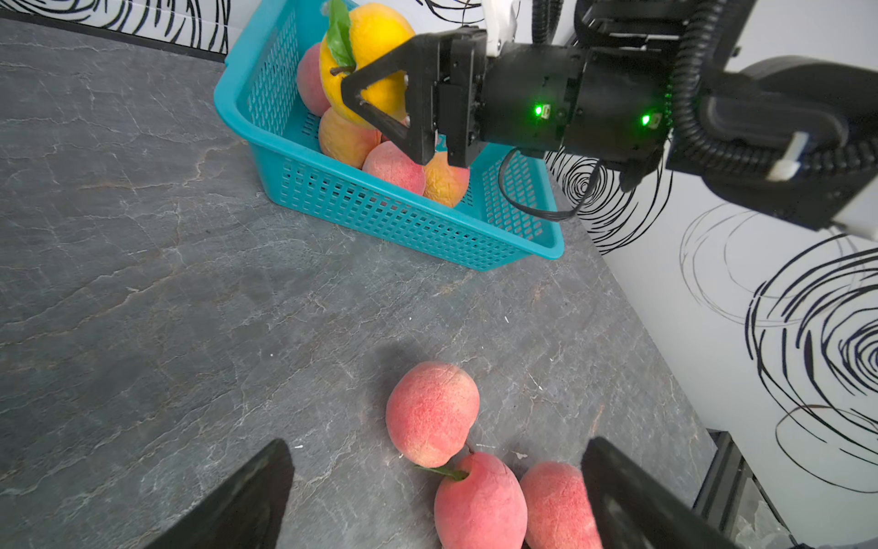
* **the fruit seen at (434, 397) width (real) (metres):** 0.07
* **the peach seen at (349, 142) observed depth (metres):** 0.34
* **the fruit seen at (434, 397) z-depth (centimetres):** 24
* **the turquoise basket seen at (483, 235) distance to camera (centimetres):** 32
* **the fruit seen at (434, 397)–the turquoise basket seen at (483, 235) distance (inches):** 6
